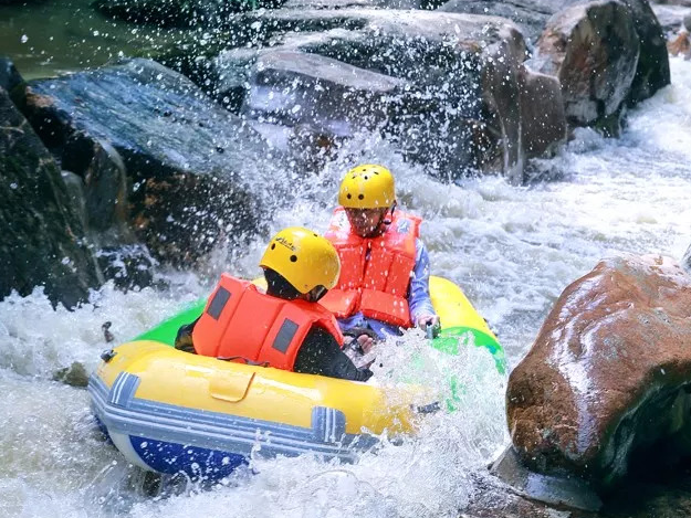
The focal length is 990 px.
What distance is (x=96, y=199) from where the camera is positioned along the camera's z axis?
6.62m

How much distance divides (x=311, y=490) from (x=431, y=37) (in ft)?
20.7

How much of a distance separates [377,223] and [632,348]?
2040 mm

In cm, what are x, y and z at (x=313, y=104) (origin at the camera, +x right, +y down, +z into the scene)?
(-28, -133, 845)

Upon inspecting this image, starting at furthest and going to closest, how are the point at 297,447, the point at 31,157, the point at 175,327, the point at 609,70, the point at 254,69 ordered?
the point at 609,70 → the point at 254,69 → the point at 31,157 → the point at 175,327 → the point at 297,447

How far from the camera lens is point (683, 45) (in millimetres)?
14717

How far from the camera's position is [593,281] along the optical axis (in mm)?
4143

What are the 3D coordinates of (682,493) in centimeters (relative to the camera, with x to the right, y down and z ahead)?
(118, 82, 352)

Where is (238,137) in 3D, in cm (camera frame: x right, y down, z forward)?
(-85, -97, 780)

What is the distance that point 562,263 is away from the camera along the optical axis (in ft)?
24.3

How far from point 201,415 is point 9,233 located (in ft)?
7.46

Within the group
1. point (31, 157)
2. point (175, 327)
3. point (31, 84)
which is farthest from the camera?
point (31, 84)

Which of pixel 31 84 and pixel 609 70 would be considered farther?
pixel 609 70

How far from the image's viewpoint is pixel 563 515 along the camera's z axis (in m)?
3.35

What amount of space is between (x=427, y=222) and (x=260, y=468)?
4.23 metres

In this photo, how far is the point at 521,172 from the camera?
945cm

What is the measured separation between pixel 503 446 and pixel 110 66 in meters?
5.49

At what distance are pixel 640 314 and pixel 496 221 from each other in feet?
14.5

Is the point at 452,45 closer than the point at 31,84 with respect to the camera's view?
No

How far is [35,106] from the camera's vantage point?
6748mm

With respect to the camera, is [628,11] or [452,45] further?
[628,11]

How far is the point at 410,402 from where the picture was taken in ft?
13.8

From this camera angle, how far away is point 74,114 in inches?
271
